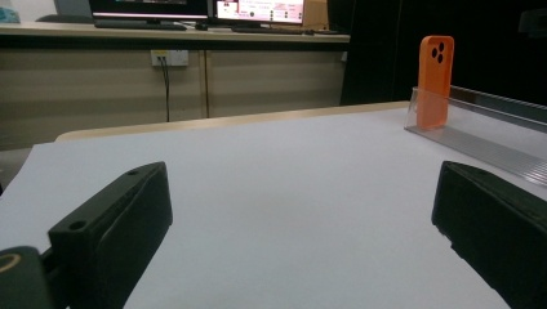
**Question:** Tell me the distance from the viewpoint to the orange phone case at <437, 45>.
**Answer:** 46.2 cm

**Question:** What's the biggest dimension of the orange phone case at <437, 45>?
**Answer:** 15.1 cm

